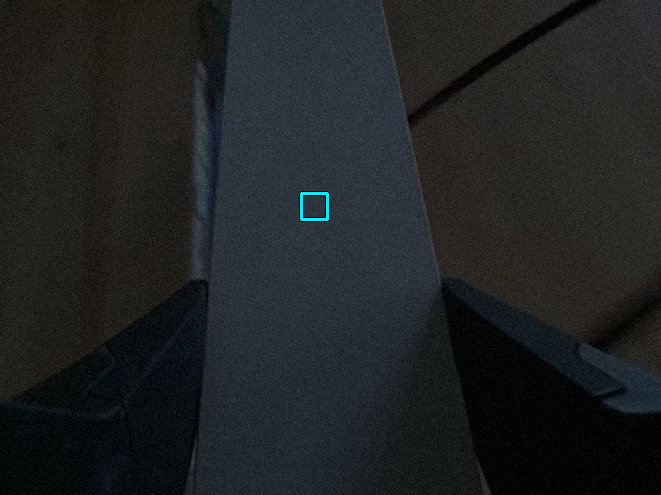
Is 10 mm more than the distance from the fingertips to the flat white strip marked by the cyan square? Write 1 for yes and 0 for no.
0

